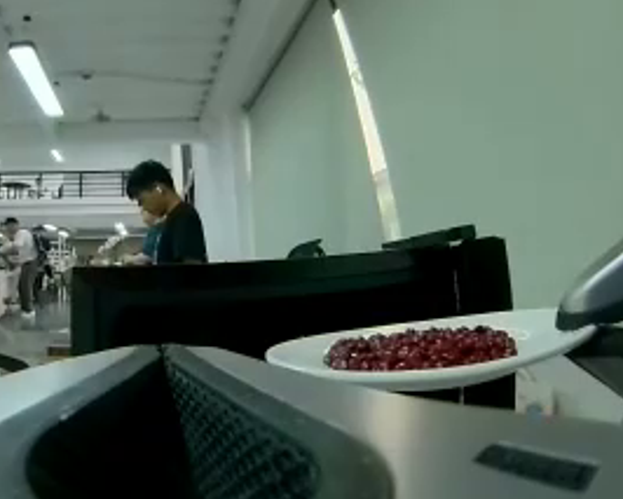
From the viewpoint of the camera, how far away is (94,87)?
287.1 centimetres

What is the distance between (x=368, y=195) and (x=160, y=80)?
250.1 cm

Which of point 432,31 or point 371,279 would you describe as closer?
point 371,279

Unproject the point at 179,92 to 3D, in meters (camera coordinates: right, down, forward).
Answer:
(-1.354, -1.714, 3.407)

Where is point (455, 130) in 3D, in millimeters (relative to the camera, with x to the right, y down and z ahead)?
(645, -483, 1550)

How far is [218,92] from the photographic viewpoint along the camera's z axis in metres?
3.344

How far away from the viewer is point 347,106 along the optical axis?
84.68 inches

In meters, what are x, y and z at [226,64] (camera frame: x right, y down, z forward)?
(-0.713, -1.753, 3.012)

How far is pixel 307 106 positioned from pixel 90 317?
8.183 ft

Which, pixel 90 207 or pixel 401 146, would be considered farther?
pixel 90 207

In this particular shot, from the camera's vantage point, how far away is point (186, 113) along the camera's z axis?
384.8cm

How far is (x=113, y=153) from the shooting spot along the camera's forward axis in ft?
11.077

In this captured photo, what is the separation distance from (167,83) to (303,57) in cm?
162.5

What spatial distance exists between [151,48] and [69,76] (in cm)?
92.5

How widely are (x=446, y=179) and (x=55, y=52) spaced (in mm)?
3156

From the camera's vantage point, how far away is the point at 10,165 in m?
2.778

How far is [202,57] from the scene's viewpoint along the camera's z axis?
294.6 centimetres

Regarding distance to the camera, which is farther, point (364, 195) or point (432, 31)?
point (364, 195)

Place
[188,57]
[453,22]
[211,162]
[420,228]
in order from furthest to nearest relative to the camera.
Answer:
1. [211,162]
2. [188,57]
3. [420,228]
4. [453,22]

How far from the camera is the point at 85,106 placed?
3133mm

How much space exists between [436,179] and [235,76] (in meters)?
2.159

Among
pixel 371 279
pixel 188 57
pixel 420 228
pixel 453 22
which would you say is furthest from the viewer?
pixel 188 57

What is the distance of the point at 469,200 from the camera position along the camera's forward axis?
1.564m
